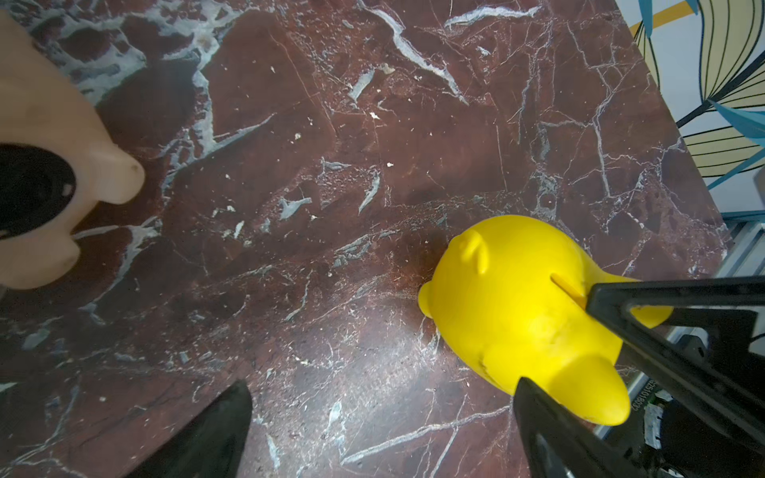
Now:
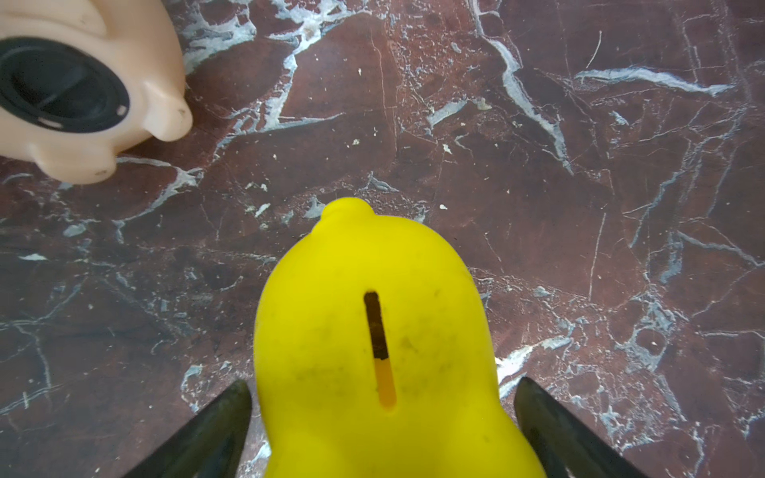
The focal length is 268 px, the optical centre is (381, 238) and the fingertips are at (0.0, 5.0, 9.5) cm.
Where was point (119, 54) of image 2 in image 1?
[56, 134]
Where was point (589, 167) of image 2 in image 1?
[476, 95]
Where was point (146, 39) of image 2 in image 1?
[72, 108]
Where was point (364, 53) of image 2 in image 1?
[269, 50]
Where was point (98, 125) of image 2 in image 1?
[47, 214]
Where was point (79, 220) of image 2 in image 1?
[36, 325]
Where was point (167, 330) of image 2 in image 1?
[199, 375]
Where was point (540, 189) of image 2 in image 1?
[451, 123]
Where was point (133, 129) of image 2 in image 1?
[84, 204]
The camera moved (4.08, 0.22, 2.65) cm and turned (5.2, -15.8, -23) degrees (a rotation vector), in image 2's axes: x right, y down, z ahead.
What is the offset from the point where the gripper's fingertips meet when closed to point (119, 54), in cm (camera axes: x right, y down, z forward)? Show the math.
Match in image 1: (56, 134)
Lens distortion: small
Without the rotation = (56, 134) rotated by (-5.2, 15.8, 23) degrees = (244, 102)
Parallax in x = 244 - 119 = 125 px
Pixels from centre = 244 - 381 = -137 px
Depth = (focal length * move right - pixels from centre * move ahead) / parallax = (268 * 4.08 - (-137) * 2.65) / 125 = (1093.44 - (-363.05)) / 125 = 1456.49 / 125 = 11.7 cm
Right of the camera ≈ -11.5 cm
Down from the camera ≈ -7.6 cm
Offset = (right, down, depth) - fingertips = (-11.5, -7.6, 11.7) - (0.0, 5.0, 9.5) = (-11.5, -12.6, 2.2) cm
Between the fingers? no
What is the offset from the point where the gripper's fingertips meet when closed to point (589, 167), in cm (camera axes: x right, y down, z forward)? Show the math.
Match in image 1: (476, 95)
Lens distortion: small, but non-square pixels can throw off triangulation
Depth by eye ≈ 19.8 cm
Right of the camera ≈ 15.4 cm
Down from the camera ≈ -4.9 cm
Offset = (right, down, depth) - fingertips = (15.4, -4.9, 19.8) - (0.0, 5.0, 9.5) = (15.4, -9.9, 10.3) cm
Between the fingers? no
